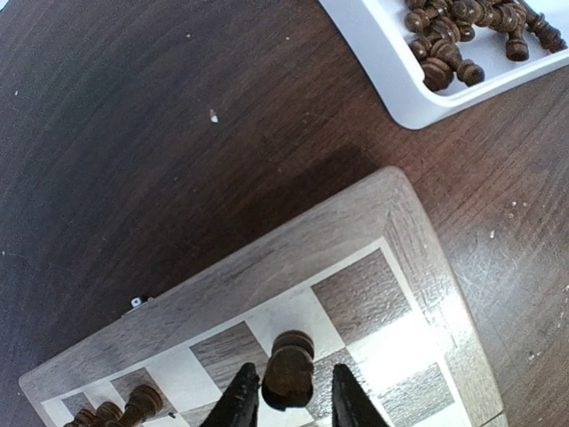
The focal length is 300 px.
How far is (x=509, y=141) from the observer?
12.6 cm

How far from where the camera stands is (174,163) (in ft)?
0.459

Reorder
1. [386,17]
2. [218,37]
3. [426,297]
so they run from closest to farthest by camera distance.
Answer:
1. [386,17]
2. [426,297]
3. [218,37]

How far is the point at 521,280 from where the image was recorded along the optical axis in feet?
0.427

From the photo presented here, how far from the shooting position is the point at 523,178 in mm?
127

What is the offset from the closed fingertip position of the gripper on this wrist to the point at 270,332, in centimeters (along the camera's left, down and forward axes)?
(1.0, -0.8, 2.3)

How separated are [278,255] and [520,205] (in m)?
0.129

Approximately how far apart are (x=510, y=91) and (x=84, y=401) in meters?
0.307

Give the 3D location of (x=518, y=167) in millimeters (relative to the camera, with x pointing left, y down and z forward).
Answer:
(-120, -29, 126)

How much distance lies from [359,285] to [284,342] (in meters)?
0.036

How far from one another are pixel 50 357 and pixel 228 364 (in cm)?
16.4

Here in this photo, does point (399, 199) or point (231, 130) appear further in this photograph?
point (231, 130)

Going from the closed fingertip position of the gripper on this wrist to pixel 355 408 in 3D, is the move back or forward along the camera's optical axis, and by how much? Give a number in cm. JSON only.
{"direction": "back", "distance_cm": 2.8}

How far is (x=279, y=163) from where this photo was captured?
13.6cm

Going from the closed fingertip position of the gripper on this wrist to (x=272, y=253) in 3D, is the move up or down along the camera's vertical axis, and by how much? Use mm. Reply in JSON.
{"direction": "up", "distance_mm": 41}

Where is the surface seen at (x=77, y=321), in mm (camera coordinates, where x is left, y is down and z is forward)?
(139, 64, 152)

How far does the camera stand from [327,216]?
111 mm

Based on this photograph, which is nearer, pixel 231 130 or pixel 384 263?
pixel 384 263

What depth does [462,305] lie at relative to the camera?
0.359ft

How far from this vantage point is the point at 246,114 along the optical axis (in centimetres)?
13.6

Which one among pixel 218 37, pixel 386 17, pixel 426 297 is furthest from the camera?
pixel 218 37

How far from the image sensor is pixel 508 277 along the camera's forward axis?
131 mm

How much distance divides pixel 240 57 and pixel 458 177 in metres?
0.123

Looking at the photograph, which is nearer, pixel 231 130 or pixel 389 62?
pixel 389 62

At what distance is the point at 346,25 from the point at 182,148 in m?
0.098

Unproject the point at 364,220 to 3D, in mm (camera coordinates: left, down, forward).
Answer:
(-27, -1, 111)

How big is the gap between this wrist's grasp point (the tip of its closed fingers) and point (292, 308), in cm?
2.9
